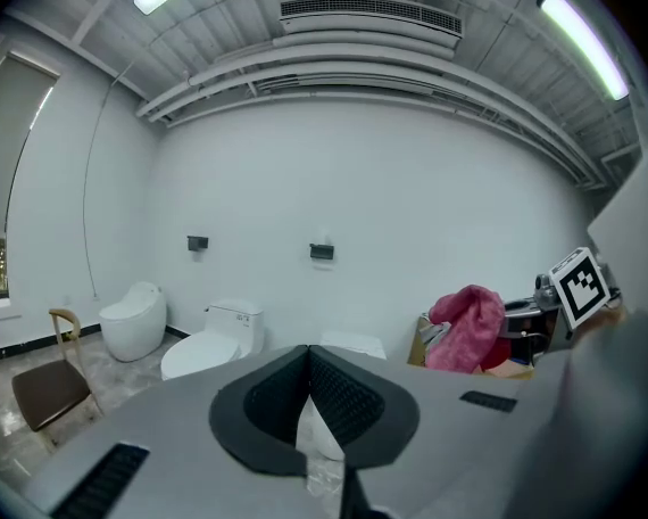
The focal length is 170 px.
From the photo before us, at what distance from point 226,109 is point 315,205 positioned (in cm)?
154.0

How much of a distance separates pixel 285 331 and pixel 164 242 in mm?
1569

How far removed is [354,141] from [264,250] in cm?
114.8

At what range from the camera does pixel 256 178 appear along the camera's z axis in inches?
50.93

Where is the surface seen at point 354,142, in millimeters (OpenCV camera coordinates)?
(257, -944, 1236)

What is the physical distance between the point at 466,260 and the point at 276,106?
2.17m

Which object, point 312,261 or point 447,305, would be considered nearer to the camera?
point 447,305

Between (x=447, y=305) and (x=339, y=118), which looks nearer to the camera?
(x=447, y=305)

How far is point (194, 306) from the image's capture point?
1360mm

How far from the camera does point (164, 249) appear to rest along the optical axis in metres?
1.37

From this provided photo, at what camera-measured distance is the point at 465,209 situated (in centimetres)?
118.8

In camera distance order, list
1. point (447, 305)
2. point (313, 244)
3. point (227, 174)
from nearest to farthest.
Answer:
point (447, 305) < point (313, 244) < point (227, 174)

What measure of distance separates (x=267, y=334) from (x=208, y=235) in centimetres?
101.9

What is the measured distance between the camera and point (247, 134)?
130.0 cm

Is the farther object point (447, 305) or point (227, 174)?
point (227, 174)

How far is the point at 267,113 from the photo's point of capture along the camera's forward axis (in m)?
1.29

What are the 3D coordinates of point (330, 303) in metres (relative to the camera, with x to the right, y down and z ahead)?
(0.049, 0.329, 1.264)

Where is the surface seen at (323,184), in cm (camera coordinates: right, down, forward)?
(0.1, -57.2, 125.6)

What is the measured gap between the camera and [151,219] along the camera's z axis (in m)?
1.37

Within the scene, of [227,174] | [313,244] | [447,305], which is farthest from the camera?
[227,174]

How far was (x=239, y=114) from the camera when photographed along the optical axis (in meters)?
1.31

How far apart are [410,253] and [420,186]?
1.758ft

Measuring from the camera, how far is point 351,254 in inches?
49.17
